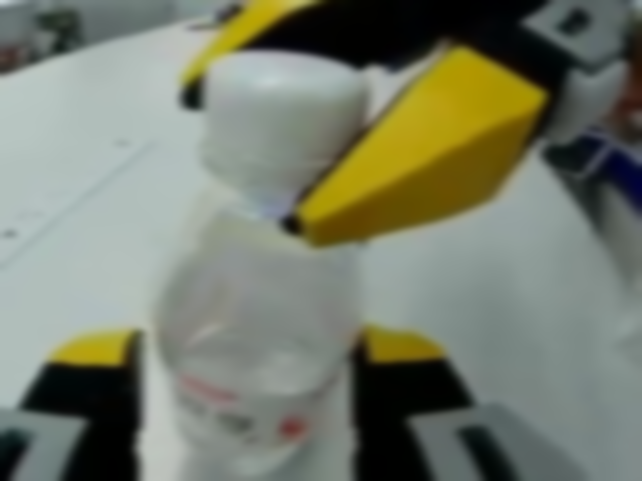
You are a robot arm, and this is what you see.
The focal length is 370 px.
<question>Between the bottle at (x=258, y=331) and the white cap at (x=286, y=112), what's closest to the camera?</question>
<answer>the white cap</answer>
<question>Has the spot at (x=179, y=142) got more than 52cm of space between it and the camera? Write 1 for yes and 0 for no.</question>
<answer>0</answer>
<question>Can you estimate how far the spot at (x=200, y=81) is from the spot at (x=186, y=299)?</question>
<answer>5.0cm</answer>
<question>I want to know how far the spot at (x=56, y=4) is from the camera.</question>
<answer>196.7cm</answer>
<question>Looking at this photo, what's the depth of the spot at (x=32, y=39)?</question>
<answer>178.7cm</answer>
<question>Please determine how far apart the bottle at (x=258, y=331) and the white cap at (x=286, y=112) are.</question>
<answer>4.7cm</answer>
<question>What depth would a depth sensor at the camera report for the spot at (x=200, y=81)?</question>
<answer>7.3cm</answer>
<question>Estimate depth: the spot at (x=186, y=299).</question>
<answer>7.8cm</answer>
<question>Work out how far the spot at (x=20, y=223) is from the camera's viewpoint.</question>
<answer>24.9cm</answer>
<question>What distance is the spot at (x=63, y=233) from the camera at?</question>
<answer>25.4cm</answer>
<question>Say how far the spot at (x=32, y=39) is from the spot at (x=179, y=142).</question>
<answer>270.5cm</answer>
